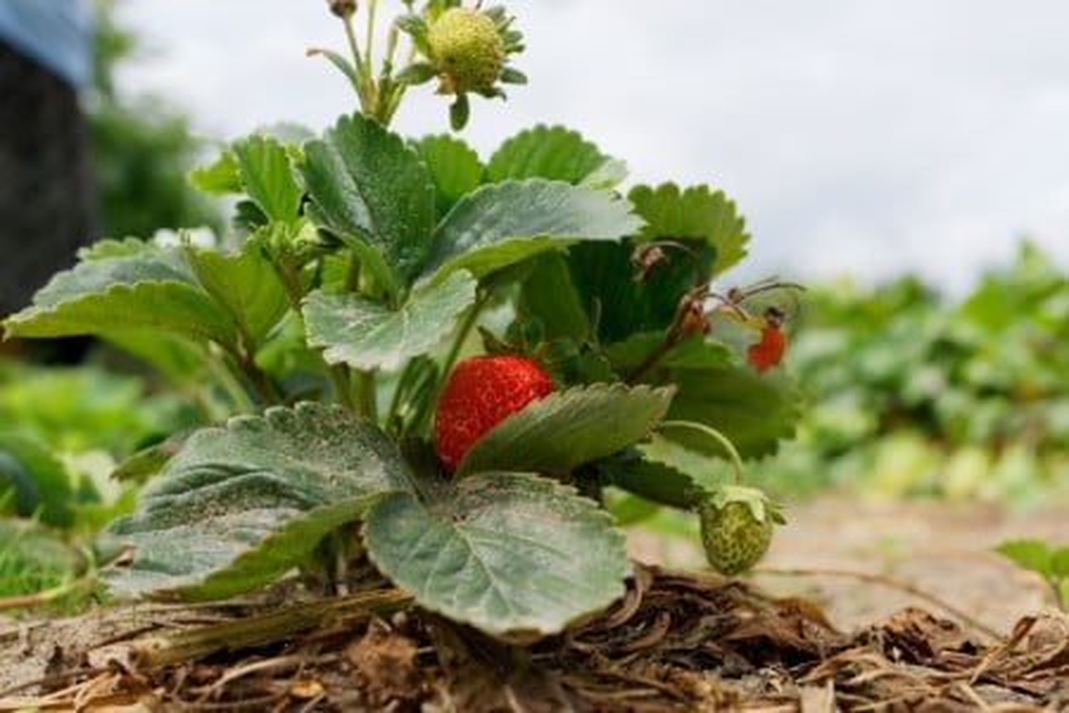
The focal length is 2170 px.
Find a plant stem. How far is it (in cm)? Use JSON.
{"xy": [720, 440], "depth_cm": 54.1}
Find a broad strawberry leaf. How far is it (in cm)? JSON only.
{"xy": [252, 502], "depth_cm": 47.9}
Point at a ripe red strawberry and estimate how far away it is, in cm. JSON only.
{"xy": [483, 400], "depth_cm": 51.1}
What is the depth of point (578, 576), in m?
0.457
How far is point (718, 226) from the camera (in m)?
0.575
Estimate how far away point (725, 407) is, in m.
0.604
